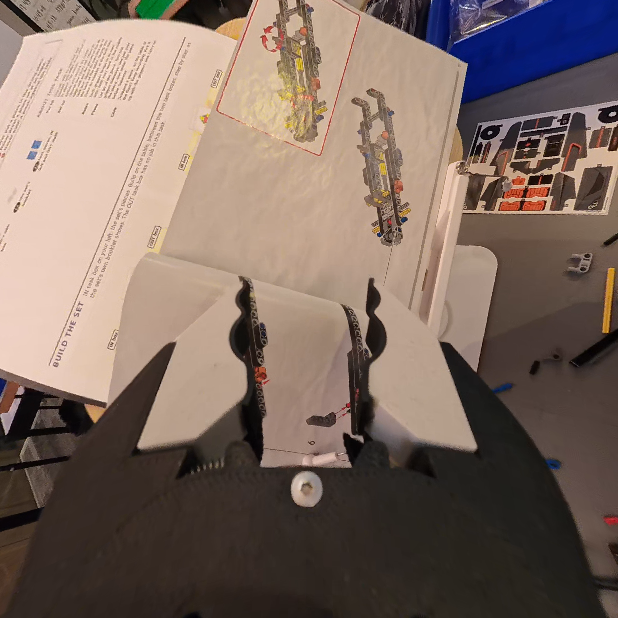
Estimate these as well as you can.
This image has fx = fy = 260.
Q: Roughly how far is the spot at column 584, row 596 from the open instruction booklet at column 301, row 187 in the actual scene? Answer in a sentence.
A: Measured point to point, the spot at column 584, row 596 and the open instruction booklet at column 301, row 187 are 21.3 cm apart.
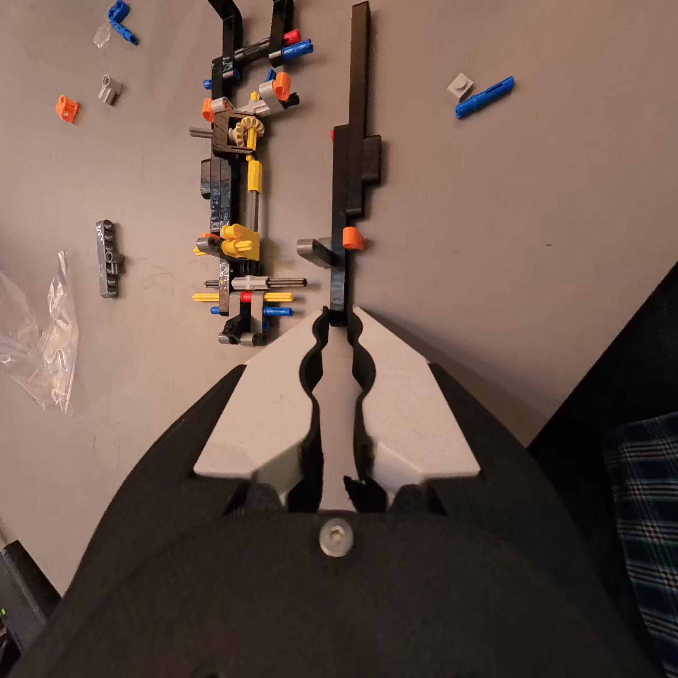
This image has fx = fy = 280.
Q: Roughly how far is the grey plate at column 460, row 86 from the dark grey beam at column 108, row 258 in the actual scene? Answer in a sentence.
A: Measured point to point, the grey plate at column 460, row 86 and the dark grey beam at column 108, row 258 are 23.7 cm apart.
